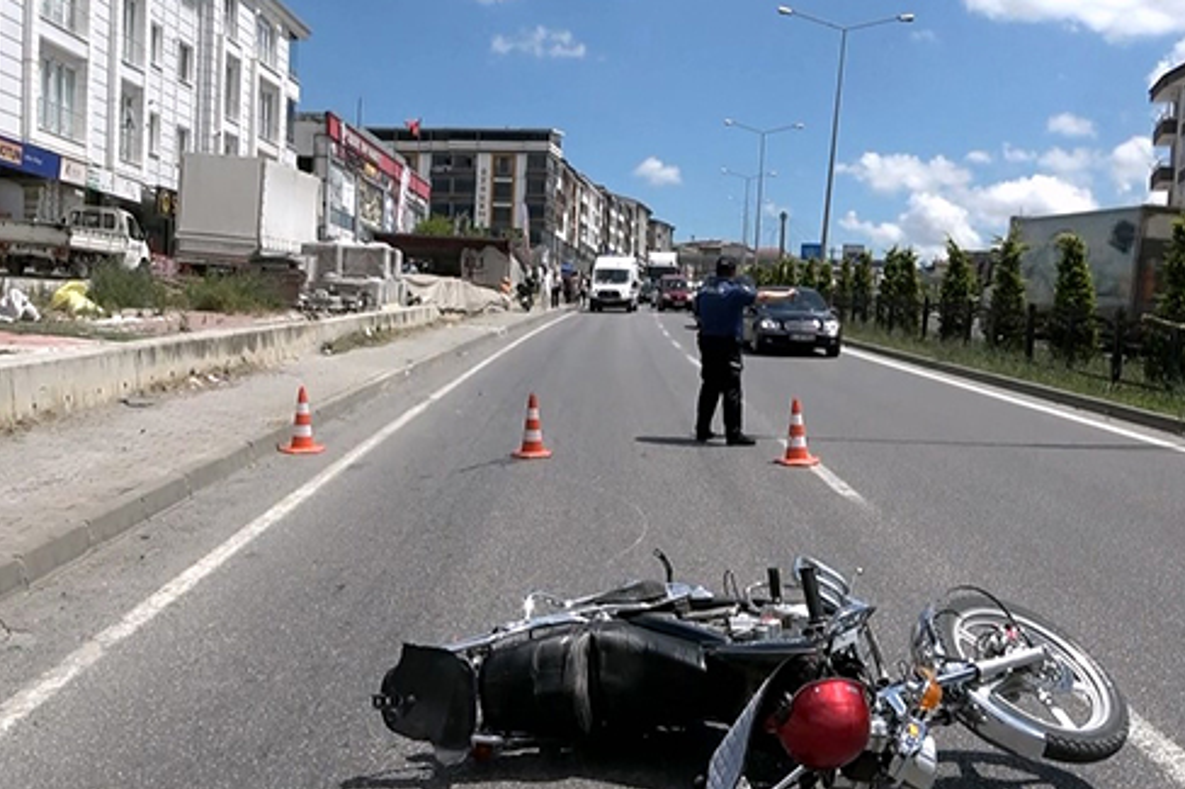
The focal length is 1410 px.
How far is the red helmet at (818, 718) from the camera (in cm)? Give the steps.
Opposite edges: (776, 727), (871, 727)
True size ≈ 26.4 cm
Size in the image = 871 − 776 = 95 px
Depth = focal length × true size ÷ size in the image = 1410 × 26.4 ÷ 95 = 391.8 cm
